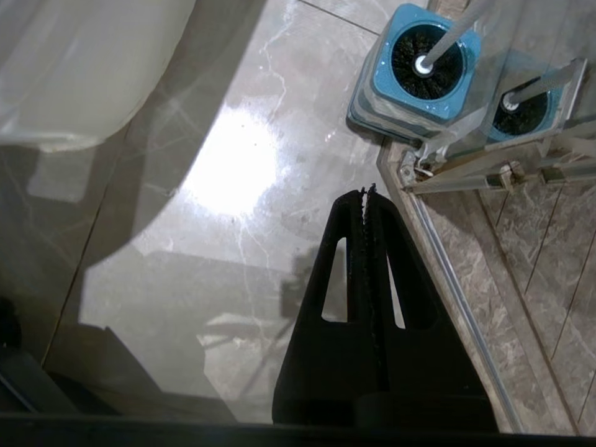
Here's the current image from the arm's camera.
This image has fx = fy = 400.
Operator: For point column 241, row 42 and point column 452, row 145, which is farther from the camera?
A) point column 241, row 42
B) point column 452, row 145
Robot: A) point column 241, row 42
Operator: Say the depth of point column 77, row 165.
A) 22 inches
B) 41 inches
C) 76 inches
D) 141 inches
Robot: A) 22 inches
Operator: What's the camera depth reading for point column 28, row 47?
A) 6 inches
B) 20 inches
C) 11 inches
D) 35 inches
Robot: C) 11 inches
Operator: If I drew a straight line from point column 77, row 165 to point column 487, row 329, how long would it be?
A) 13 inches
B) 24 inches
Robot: B) 24 inches
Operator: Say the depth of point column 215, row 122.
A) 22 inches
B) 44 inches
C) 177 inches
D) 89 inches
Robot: A) 22 inches
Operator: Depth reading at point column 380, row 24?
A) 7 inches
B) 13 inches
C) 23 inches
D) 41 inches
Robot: C) 23 inches
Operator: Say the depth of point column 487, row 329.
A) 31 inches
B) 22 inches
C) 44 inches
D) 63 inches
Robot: B) 22 inches
